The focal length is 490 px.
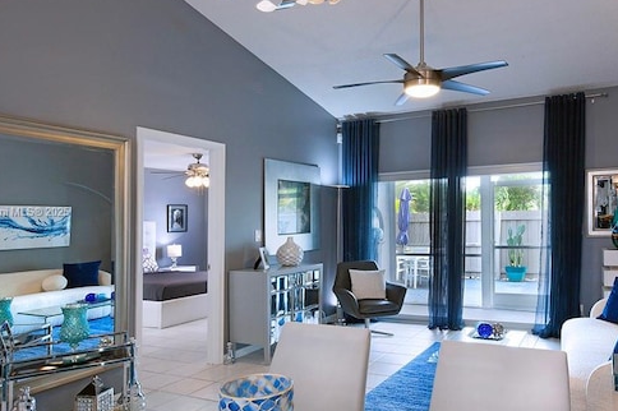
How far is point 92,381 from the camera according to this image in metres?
3.58

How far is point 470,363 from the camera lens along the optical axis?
178cm

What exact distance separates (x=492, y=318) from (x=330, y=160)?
3.04 meters

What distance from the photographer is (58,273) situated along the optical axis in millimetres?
3513

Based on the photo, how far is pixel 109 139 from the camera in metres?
3.72

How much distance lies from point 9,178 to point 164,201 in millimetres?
6767

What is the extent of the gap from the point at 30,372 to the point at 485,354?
242cm

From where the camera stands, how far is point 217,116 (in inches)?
190

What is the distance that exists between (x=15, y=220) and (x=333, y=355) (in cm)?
246

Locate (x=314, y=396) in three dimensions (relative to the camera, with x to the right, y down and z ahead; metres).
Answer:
(0.02, 0.81, 2.08)

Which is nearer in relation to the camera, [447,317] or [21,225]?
[21,225]

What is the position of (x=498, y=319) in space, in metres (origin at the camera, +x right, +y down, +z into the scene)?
(2.44, 1.47, 6.32)

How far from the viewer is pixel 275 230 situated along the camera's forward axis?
570 centimetres

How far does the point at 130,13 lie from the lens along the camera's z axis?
3.94 m

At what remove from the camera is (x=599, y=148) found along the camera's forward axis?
18.5 ft

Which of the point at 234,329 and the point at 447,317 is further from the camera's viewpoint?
the point at 447,317

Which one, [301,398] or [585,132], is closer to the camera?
[301,398]

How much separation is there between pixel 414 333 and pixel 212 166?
10.6 feet

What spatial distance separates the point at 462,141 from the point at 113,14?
434cm

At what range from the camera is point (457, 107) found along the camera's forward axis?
6388 mm

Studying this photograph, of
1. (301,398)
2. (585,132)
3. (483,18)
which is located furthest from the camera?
(585,132)

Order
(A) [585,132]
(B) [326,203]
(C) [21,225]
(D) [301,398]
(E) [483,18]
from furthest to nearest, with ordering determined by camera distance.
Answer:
(B) [326,203]
(A) [585,132]
(E) [483,18]
(C) [21,225]
(D) [301,398]

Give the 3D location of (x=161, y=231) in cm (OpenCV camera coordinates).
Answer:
(-291, 52, 977)
